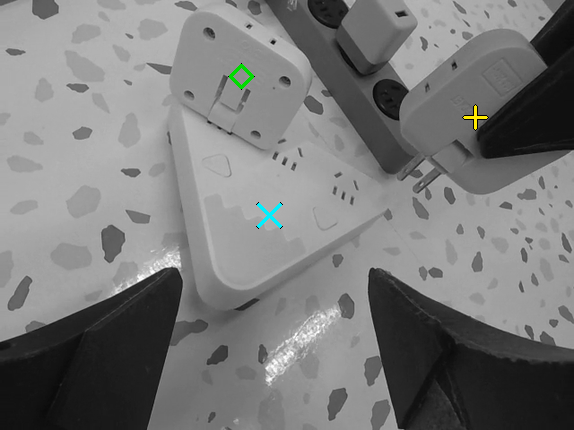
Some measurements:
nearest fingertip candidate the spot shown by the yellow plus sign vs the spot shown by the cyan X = the spot shown by the cyan X
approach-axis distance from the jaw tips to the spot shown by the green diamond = 0.081 metres
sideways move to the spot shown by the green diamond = 0.016 metres to the left
